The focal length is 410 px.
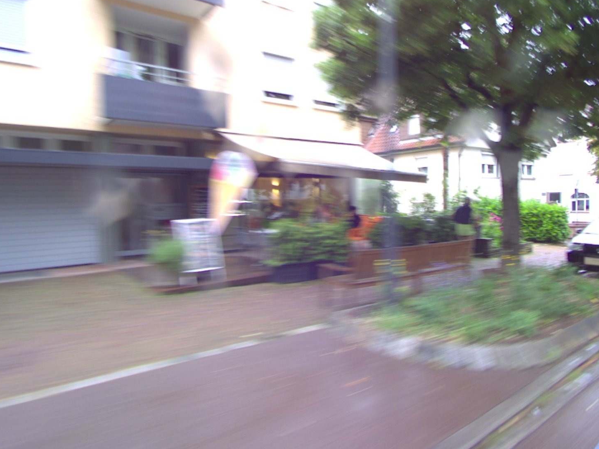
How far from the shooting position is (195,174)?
35.6ft

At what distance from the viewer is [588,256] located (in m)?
8.58

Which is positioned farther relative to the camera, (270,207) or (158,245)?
(270,207)

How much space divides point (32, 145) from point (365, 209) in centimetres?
1011

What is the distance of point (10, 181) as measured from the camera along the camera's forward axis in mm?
8556

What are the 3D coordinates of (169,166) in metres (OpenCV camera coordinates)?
(-2.99, -1.28, 9.44)

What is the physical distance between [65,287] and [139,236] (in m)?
3.87

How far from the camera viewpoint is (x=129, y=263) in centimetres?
920

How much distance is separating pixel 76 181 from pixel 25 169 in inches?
38.3

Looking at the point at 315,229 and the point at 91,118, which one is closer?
the point at 315,229

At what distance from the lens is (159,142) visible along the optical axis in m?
11.0

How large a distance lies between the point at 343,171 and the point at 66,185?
6.21m

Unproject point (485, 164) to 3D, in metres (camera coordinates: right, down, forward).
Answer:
(10.37, -3.19, 22.56)

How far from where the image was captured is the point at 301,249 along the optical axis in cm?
790

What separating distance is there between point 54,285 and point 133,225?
357cm

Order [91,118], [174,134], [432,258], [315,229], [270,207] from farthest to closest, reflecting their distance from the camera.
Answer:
[270,207] > [174,134] > [91,118] > [315,229] > [432,258]

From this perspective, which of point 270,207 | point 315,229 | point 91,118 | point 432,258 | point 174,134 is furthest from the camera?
point 270,207

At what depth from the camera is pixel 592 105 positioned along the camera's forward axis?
863 centimetres

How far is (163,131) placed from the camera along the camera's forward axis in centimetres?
1018

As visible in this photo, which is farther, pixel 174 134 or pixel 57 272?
pixel 174 134

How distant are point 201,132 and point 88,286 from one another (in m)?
5.09

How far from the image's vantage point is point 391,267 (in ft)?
19.2

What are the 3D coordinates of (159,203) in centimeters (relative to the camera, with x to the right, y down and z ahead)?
(-375, -55, 1102)
